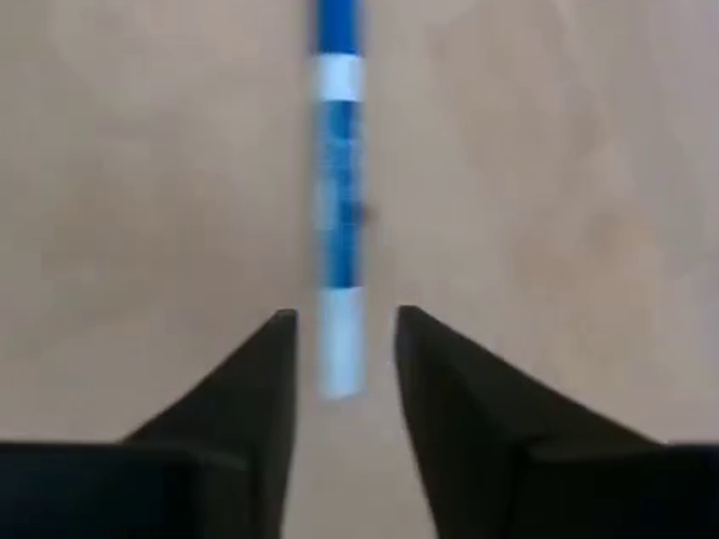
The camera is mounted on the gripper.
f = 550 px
How far forward is the blue marker at (x=338, y=63), measured from the fingertips along where the gripper points? A rough figure will do. Don't use digits. fifty-four millimetres
To line the tool tip up with the blue marker at (x=338, y=63), do you move up or down in the image? up
